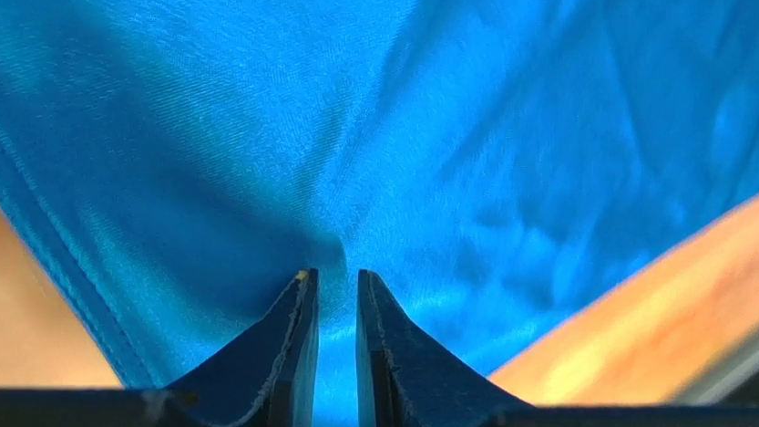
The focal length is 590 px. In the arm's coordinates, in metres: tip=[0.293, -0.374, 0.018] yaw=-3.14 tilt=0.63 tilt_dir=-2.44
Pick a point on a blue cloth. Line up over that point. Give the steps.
Blue cloth: at (446, 80)
Going straight down, the gripper lands at: (320, 267)
Error right in the picture ~ 0.036 m
Error up in the picture ~ 0.045 m
Picture right, in the arm's axes = (cos(yaw), sin(yaw)) = (cos(-3.14), sin(-3.14)) = (-1.000, -0.002)
Picture up, in the arm's axes = (-sin(yaw), cos(yaw)) = (0.002, -1.000)
Move = error right * picture right + error up * picture up = 0.036 * (-1.000, -0.002) + 0.045 * (0.002, -1.000) = (-0.036, -0.045) m
New position = tip + move = (0.293, -0.374) + (-0.036, -0.045) = (0.257, -0.419) m
Length of the move = sqrt((-0.036)**2 + (-0.045)**2) = 0.058 m
Lined up before moving (within 0.02 m)? 0.058 >= 0.02, so no
